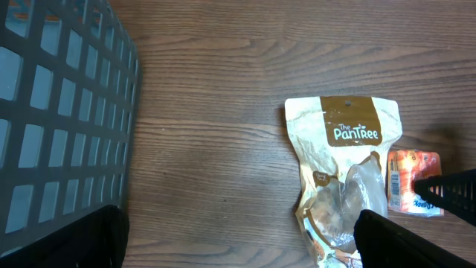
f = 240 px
To shove the Pantree pouch at (344,129) toward the middle of the image, which side of it do you press on, right or left?

right

Splitting the photo down the middle, which half would be wrong to throw away if the Pantree pouch at (344,129) is needed, left or right?

right

